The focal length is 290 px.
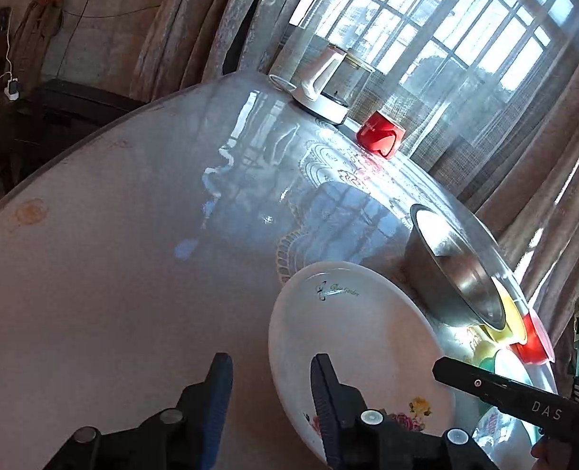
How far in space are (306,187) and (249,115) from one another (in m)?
0.181

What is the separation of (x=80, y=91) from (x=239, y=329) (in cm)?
139.7

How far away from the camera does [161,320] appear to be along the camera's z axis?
0.139 metres

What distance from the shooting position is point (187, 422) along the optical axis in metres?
0.065

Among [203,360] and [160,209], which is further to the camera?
[160,209]

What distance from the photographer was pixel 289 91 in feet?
2.122

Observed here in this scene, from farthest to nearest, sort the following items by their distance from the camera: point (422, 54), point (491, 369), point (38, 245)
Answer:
point (422, 54), point (491, 369), point (38, 245)

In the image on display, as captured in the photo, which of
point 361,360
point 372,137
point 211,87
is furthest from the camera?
point 372,137

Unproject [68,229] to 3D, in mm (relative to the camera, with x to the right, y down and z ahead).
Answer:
(-139, -10, 147)

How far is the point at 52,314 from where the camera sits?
0.108 m

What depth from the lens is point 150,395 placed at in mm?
109

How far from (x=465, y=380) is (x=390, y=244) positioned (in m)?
0.199

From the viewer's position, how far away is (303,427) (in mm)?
105

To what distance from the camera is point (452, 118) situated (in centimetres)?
98.3

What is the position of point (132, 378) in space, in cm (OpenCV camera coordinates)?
(-7.4, 6.5, 11.0)

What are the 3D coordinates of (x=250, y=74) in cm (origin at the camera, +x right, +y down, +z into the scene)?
(-9.3, -42.2, 67.1)

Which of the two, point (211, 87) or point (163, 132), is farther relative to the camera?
point (211, 87)

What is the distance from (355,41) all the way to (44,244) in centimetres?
115.1

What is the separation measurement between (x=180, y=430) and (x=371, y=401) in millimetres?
141

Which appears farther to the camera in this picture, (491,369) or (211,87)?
(211,87)

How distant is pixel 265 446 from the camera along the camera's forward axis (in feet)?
0.380

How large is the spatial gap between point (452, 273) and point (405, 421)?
0.252 metres

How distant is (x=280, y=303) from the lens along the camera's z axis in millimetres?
150
